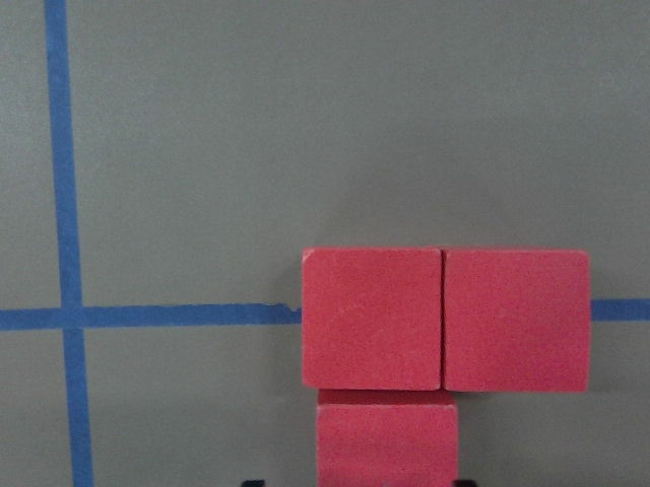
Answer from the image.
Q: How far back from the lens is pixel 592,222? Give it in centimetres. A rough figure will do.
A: Its depth is about 21 cm.
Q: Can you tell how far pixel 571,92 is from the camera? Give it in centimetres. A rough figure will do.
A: 21 cm.
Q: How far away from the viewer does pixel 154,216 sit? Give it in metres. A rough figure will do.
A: The camera is 0.22 m from pixel 154,216.
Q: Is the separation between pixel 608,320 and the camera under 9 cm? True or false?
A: false
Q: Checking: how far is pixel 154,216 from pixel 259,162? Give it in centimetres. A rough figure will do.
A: Around 5 cm.
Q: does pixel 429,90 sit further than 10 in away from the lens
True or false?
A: false
